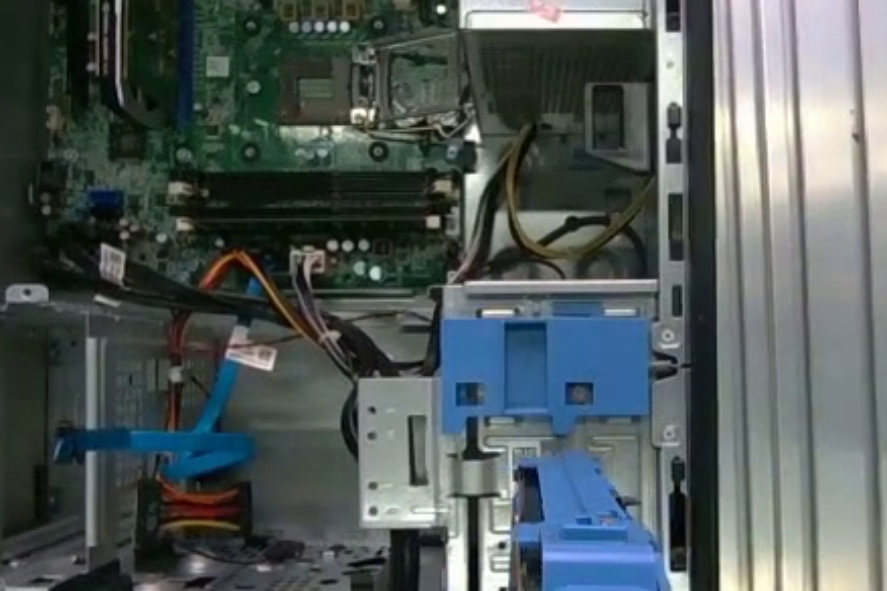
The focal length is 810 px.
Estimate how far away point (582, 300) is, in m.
0.32
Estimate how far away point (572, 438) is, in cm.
32.1
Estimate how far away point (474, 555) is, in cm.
32.1
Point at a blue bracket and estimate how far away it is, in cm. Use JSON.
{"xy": [572, 365], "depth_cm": 31.3}
